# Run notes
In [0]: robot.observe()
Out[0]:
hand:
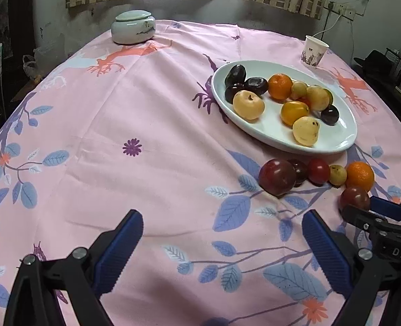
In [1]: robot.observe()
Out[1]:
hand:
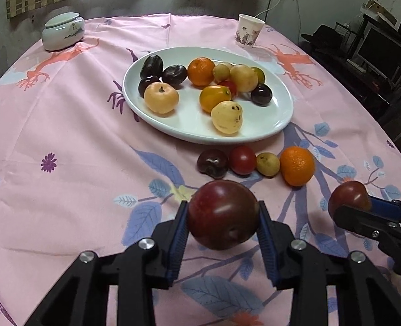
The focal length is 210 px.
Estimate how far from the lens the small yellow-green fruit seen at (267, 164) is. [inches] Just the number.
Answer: 8.5
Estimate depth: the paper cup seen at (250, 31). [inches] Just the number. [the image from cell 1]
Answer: 17.0
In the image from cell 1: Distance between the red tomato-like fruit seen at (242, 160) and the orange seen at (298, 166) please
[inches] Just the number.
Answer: 2.3
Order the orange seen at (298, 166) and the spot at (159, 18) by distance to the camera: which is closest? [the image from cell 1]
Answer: orange seen at (298, 166)
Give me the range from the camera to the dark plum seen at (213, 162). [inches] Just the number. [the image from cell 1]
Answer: 8.1
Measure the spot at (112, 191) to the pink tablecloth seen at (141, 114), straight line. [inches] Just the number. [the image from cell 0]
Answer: 5.0
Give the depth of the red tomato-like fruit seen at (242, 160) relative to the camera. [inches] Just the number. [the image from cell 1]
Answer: 8.3
